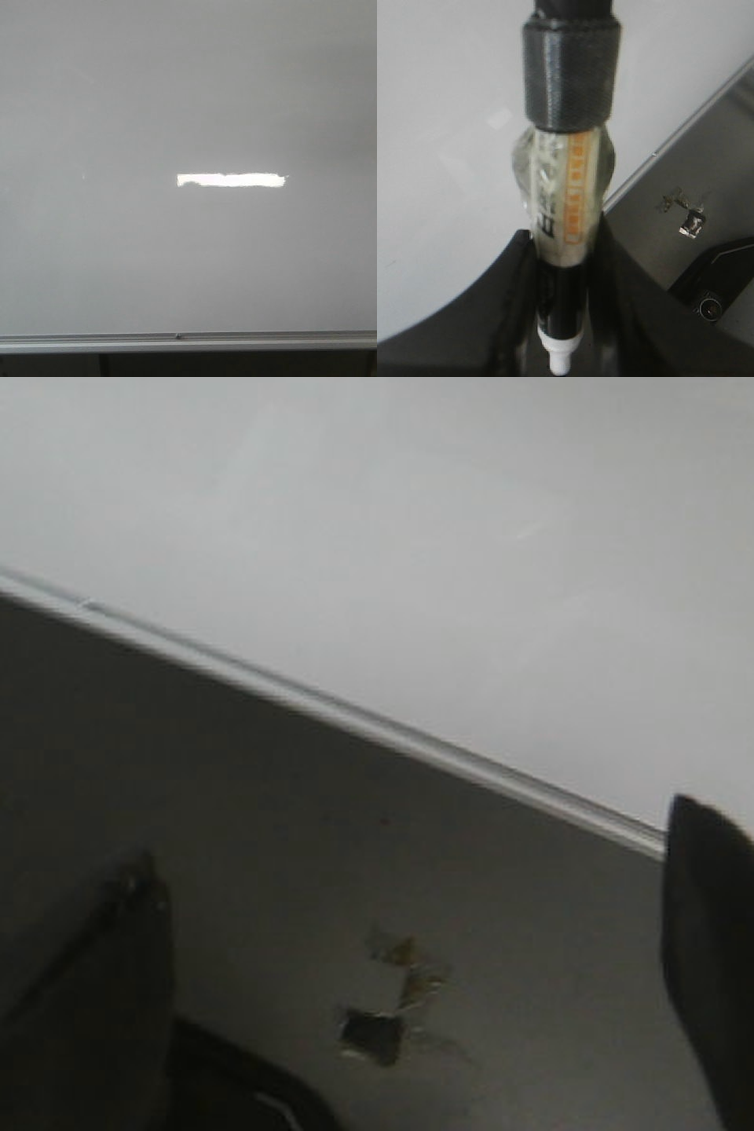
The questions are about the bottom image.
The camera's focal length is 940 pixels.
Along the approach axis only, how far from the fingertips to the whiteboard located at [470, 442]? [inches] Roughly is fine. Around 10 in to go.
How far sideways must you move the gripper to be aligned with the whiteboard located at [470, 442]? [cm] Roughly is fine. It comes to 2 cm right.
